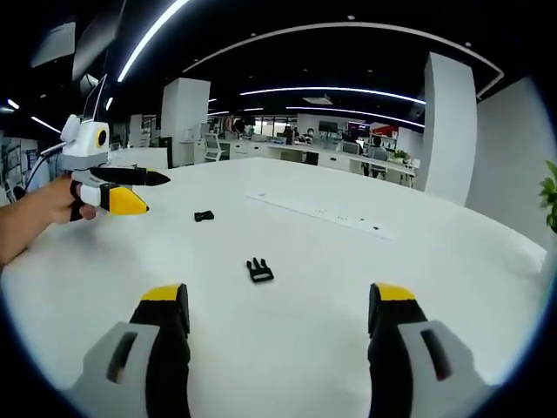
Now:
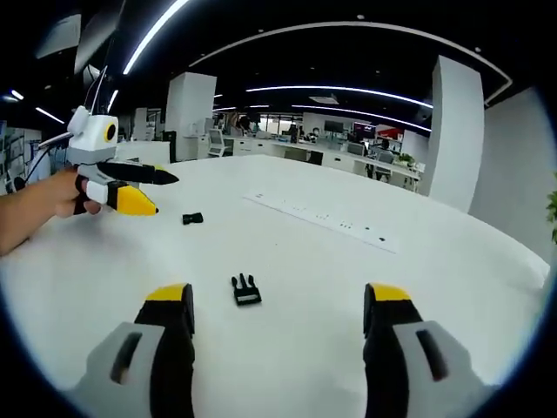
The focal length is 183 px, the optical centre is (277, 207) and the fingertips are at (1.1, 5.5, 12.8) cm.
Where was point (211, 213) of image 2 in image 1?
[218, 212]
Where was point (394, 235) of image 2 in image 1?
[391, 227]
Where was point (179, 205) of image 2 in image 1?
[183, 207]
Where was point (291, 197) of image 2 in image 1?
[291, 196]
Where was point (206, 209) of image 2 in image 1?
[214, 208]
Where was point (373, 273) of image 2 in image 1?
[372, 266]
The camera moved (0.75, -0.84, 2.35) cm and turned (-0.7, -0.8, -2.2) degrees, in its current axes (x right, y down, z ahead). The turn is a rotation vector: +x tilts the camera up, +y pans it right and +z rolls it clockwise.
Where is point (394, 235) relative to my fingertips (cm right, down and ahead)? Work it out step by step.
In image 1: (391, 227)
Lens distortion: too large to triangulate
Depth by eye ≈ 24.8 cm
Right of the camera ≈ 18.9 cm
Down from the camera ≈ 4.6 cm
From the fingertips = (right, down, depth) - fingertips = (18.9, 4.6, 24.8) - (1.1, 5.5, 12.8) = (17.8, -0.9, 12.0) cm
Between the fingers? no
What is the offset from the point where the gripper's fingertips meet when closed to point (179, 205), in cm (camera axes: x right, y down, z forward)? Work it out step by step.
In image 1: (183, 207)
Lens distortion: too large to triangulate
Depth by eye ≈ 27.2 cm
Right of the camera ≈ -16.2 cm
Down from the camera ≈ -0.2 cm
From the fingertips = (right, down, depth) - fingertips = (-16.2, -0.2, 27.2) - (1.1, 5.5, 12.8) = (-17.3, -5.7, 14.4) cm
Between the fingers? no
